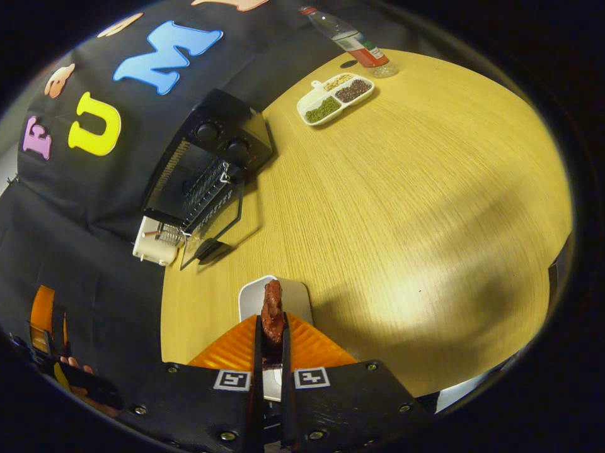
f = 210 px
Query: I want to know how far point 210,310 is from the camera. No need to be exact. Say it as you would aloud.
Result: Three hundred twenty-four millimetres.
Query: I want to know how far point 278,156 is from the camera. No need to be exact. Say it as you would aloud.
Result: Three hundred fifty-nine millimetres.
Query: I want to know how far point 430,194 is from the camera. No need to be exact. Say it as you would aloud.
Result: One hundred fifty-two millimetres.
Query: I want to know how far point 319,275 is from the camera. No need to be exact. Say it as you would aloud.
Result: Two hundred two millimetres.
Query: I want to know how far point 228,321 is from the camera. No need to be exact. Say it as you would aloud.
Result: Two hundred seventy-two millimetres.
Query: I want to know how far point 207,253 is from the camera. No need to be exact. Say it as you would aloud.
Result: Three hundred forty millimetres.
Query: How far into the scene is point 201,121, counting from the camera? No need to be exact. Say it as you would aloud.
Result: Two hundred fifty-three millimetres.
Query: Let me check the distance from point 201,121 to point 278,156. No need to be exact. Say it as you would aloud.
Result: One hundred fifty-nine millimetres.
